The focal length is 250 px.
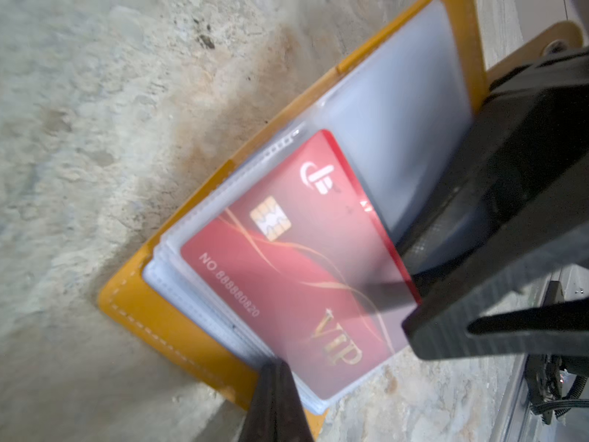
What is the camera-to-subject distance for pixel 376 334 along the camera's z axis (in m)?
0.094

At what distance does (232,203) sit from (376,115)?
52mm

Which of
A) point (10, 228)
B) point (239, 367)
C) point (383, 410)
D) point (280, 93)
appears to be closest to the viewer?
point (10, 228)

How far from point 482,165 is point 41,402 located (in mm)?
143

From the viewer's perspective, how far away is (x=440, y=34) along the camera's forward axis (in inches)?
3.33

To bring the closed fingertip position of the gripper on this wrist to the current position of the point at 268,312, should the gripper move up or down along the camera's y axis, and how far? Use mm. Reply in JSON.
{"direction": "up", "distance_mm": 27}

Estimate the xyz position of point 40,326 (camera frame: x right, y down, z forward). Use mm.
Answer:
(-67, 26, 58)

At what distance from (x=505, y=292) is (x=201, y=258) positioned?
0.080 meters

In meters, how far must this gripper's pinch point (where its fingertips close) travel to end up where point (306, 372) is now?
0.014

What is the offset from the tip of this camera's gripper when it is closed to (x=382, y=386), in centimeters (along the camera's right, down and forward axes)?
(5.9, 3.2, 5.1)

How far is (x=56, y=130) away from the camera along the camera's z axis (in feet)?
0.215

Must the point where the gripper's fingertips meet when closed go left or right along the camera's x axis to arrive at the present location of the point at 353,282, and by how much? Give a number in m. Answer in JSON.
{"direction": "right", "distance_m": 0.029}

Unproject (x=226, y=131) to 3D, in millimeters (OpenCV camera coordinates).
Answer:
(-28, -33, 98)

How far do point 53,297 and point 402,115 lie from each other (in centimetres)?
11.5

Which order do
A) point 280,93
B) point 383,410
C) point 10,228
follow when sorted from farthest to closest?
point 383,410
point 280,93
point 10,228

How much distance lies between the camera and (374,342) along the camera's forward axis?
0.095 meters

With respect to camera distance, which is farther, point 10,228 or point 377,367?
point 377,367

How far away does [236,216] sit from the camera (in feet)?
0.225

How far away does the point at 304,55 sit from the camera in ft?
0.431

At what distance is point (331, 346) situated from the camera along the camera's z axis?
91 millimetres

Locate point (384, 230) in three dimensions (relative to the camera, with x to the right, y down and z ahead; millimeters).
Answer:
(29, 3, 83)

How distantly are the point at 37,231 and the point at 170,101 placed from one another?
2.17 inches

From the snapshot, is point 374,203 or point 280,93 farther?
point 280,93

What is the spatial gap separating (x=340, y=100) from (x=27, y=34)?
8.9cm

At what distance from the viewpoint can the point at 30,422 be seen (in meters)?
0.054

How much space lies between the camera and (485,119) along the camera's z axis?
94 mm

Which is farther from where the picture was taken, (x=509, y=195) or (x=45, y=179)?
(x=509, y=195)
